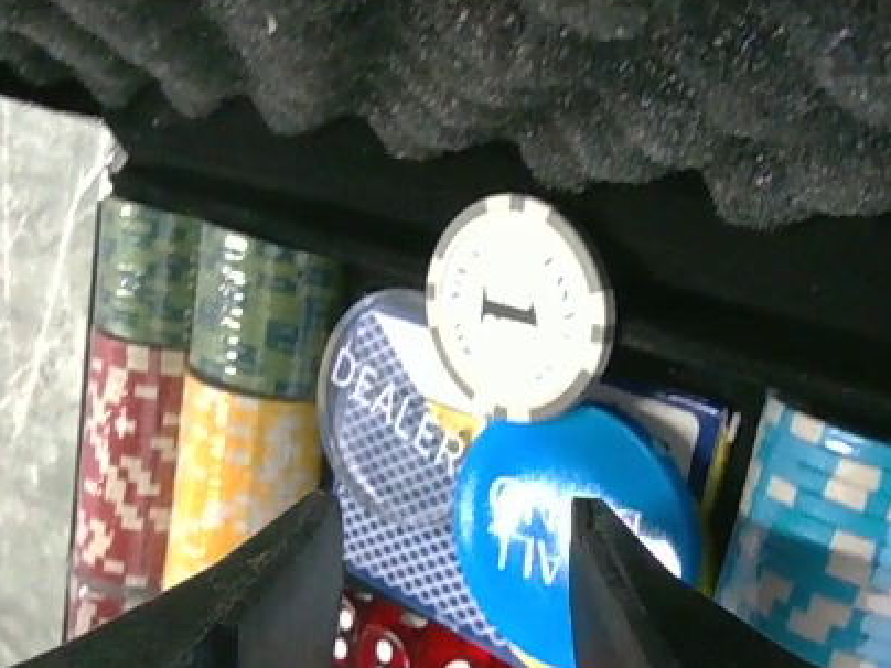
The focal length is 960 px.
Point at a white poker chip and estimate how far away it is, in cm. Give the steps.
Location: (521, 296)
Endpoints: (468, 207), (568, 408)
Apparent size = √((568 − 468)² + (408 − 207)²) = 225 px
Real size ≈ 3.9 cm
Distance from the camera = focal length × real size ÷ apparent size = 960 × 3.9 ÷ 225 = 16.6 cm
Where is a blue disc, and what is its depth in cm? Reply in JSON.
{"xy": [578, 455], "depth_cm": 16.8}
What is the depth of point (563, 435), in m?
0.170
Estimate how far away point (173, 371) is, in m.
0.248
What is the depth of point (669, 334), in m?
0.152
